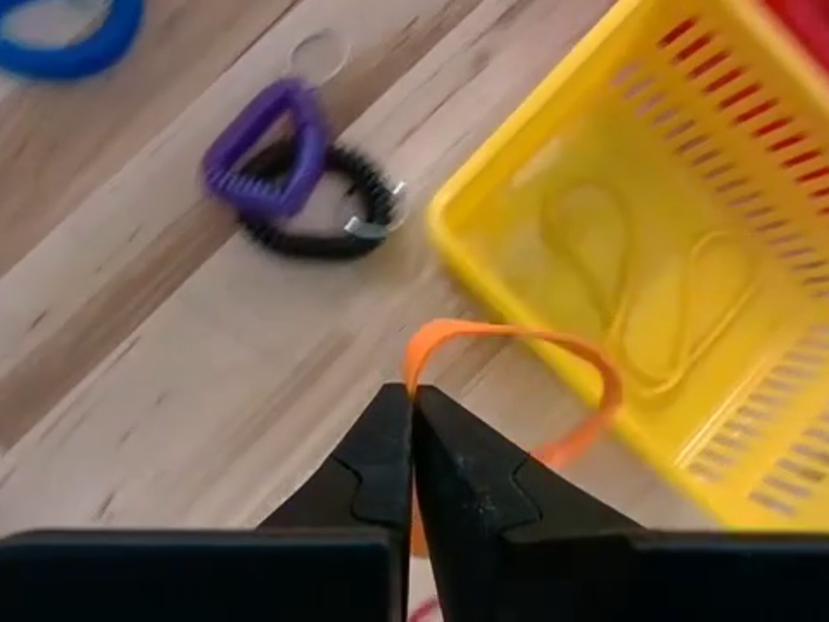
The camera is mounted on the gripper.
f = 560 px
How much more must the gripper move forward for its fingers to be level with the yellow basket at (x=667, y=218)?
A) 4.6 inches
B) 20.9 inches
C) 2.1 inches
D) 9.8 inches
A)
Does the end effector need a leftward or rightward shift to align with the yellow basket?
A) right
B) left
A)
